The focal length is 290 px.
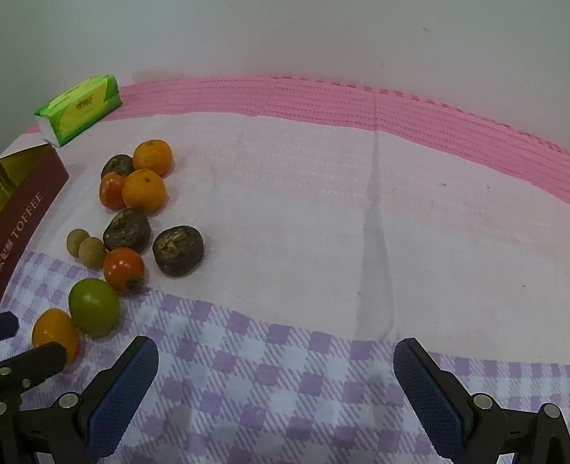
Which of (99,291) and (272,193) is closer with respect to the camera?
(99,291)

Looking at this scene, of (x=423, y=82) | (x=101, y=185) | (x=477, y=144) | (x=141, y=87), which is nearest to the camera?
(x=101, y=185)

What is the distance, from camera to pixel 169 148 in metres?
0.257

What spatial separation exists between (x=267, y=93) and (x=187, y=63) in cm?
18.3

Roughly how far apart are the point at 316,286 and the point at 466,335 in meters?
0.112

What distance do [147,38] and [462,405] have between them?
60.4 centimetres

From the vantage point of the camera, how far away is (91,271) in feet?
0.623

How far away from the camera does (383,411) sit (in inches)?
5.19

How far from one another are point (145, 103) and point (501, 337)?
53.0 centimetres

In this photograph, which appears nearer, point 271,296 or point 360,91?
point 271,296

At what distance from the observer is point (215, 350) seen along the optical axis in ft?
0.511

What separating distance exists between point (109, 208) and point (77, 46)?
49.7 cm

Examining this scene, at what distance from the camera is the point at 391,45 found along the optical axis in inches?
13.73

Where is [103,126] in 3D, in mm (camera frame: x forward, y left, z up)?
(357, 273, 168)

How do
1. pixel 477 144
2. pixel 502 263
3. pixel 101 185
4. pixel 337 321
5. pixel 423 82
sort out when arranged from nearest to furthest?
pixel 337 321
pixel 502 263
pixel 101 185
pixel 477 144
pixel 423 82

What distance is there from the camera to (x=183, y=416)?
0.129 meters

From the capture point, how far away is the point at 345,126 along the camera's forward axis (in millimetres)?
321

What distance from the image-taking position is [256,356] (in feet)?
0.507

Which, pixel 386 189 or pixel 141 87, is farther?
pixel 141 87

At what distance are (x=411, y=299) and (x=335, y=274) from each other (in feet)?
0.183

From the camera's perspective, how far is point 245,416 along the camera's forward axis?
13.1 centimetres

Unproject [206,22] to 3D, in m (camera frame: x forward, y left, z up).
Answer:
(0.370, 0.124, 0.348)

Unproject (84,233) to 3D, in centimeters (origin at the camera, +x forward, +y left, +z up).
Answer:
(19.2, 16.1, 0.2)
